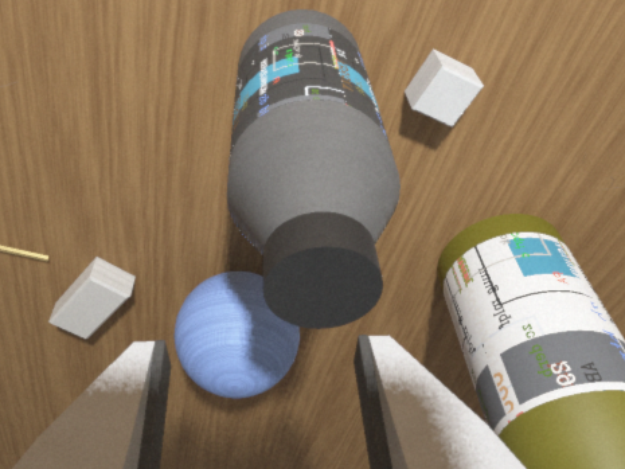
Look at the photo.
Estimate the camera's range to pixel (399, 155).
Depth: 26.1 cm.
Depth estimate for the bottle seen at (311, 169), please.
The depth is 14.3 cm.
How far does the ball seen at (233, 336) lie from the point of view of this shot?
Maybe 25.5 cm.
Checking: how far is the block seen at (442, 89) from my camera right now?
That's 22.1 cm.
